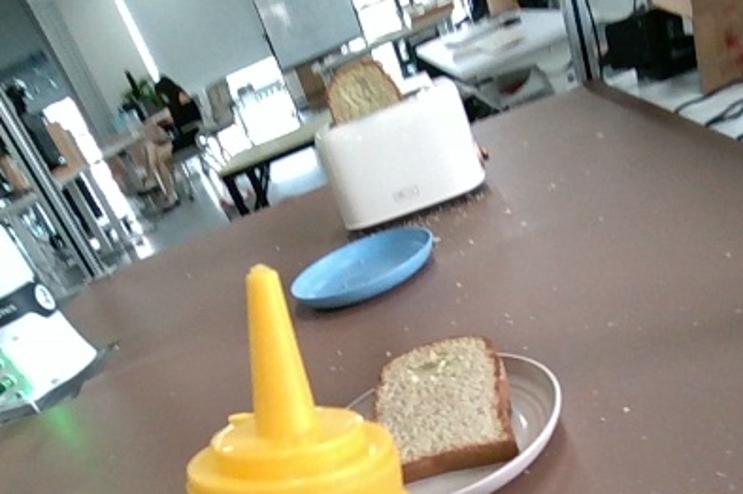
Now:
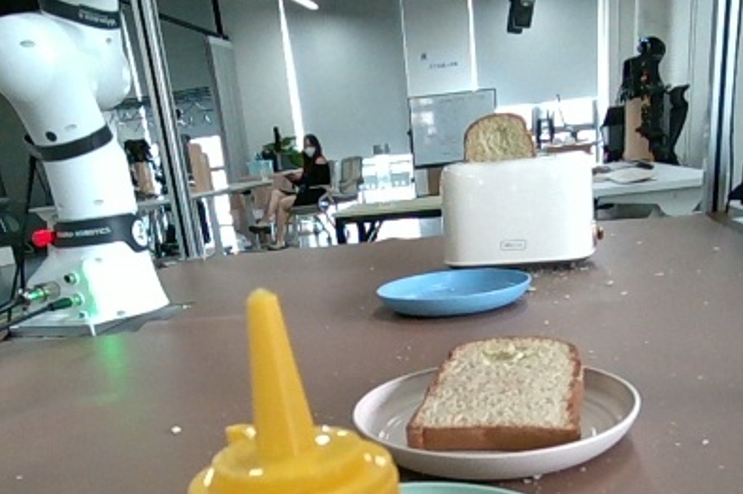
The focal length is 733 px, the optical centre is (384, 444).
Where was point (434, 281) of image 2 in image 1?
[342, 259]
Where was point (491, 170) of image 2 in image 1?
[363, 126]
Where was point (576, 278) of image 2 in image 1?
[475, 212]
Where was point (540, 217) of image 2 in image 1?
[423, 161]
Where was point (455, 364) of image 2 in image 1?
[387, 389]
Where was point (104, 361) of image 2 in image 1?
[61, 442]
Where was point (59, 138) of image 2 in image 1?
out of view
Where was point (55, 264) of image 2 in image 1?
out of view
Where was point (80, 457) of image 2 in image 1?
out of view
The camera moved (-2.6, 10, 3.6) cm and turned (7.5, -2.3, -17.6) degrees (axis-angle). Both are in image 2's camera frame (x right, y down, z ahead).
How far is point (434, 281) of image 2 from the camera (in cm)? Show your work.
Same point in image 1: (342, 259)
Lens distortion: small
Corrected for the turn = (342, 259) rotated by (-7.5, 2.3, 17.6) degrees = (414, 357)
Parallax in y = 357 − 281 = 76 px
Pixels from centre = 357 − 444 = -87 px
Depth = (focal length × move down − pixels from centre × move ahead) / parallax = (733 × 10 − (-87) × 3.6) / 76 = (7330 − (-313.2)) / 76 = 7643.2 / 76 = 100.6 cm
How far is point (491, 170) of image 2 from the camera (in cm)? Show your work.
Same point in image 1: (363, 126)
Lens distortion: small
Corrected for the turn = (363, 126) rotated by (-7.5, 2.3, 17.6) degrees = (471, 245)
Parallax in y = 245 − 170 = 75 px
Pixels from centre = 245 − 444 = -199 px
Depth = (focal length × move down − pixels from centre × move ahead) / parallax = (733 × 10 − (-199) × 3.6) / 75 = (7330 − (-716.4)) / 75 = 8046.4 / 75 = 107.3 cm
